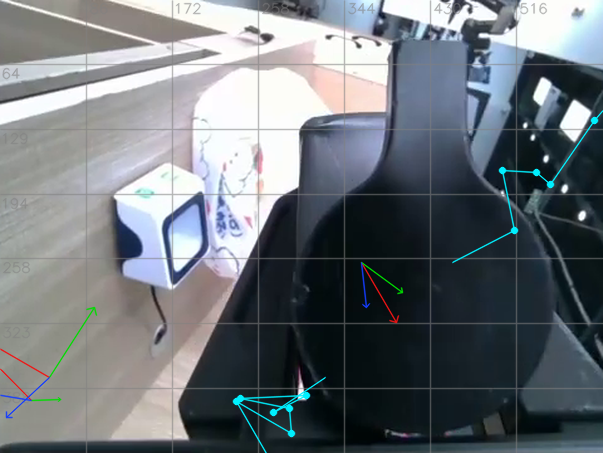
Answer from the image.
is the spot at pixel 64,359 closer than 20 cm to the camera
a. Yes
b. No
b. No
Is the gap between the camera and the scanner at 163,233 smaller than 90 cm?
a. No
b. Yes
b. Yes
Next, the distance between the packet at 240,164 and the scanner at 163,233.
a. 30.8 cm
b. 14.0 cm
b. 14.0 cm
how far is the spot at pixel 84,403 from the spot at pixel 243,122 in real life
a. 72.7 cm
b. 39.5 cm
b. 39.5 cm
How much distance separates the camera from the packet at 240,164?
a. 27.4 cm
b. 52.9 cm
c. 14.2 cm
b. 52.9 cm
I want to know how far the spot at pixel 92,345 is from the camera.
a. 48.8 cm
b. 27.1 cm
a. 48.8 cm
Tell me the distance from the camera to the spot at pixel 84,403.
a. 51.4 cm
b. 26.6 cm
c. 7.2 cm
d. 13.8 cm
a. 51.4 cm
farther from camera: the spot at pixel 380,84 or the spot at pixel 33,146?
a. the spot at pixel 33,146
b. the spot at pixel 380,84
b. the spot at pixel 380,84
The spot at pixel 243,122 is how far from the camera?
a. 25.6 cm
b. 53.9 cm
b. 53.9 cm
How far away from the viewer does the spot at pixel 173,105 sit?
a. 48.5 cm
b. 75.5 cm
a. 48.5 cm
